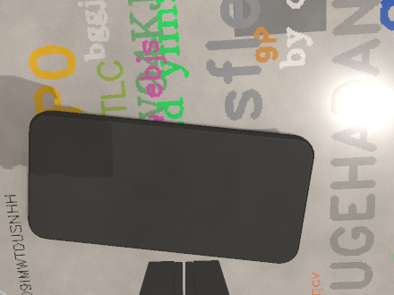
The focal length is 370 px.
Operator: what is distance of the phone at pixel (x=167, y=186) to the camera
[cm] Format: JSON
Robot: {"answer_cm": 20.9}
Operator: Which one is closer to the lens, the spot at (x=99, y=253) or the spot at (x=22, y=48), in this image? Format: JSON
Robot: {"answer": "spot at (x=22, y=48)"}
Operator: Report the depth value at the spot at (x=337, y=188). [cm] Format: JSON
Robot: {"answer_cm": 21.6}
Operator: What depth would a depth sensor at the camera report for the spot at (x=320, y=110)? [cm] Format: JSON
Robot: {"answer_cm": 20.5}
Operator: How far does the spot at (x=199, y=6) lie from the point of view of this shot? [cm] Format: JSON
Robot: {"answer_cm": 19.1}
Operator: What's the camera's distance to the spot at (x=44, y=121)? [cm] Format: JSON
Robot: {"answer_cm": 20.1}
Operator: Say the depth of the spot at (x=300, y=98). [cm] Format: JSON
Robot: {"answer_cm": 20.3}
